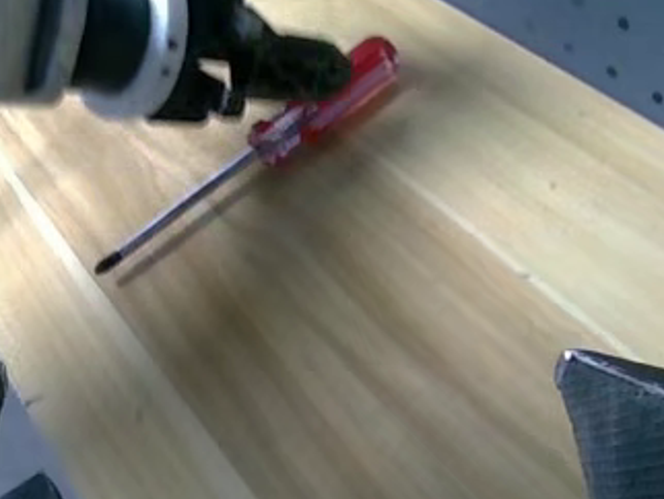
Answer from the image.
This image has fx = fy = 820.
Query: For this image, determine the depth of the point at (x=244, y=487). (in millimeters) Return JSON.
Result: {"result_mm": 275}
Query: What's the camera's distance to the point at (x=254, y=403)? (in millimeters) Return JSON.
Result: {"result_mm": 298}
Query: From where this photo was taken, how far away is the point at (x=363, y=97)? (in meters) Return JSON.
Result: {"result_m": 0.403}
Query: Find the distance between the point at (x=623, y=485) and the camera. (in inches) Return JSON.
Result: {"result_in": 3.6}
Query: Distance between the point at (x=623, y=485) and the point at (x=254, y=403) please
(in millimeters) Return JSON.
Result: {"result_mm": 216}
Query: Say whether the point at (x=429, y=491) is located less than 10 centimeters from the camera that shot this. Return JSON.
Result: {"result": false}
